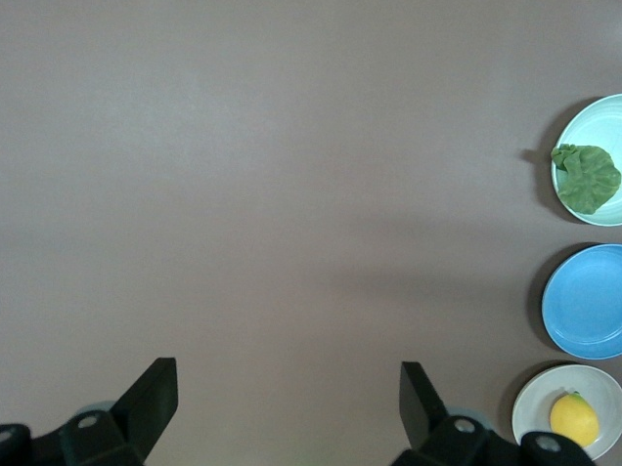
For this image, determine the depth of the surface at (493, 317). Answer: 63.3 centimeters
Say how far the surface at (416, 77) is from the surface at (493, 317). Answer: 41.1 centimeters
I'd like the distance from the camera to the surface at (337, 230). Answer: 60.5 centimeters
How far does the camera sit from the surface at (290, 101)? Answer: 57.2 centimeters
For this image, is the surface at (479, 38) less than 100 centimeters away from the camera? Answer: yes
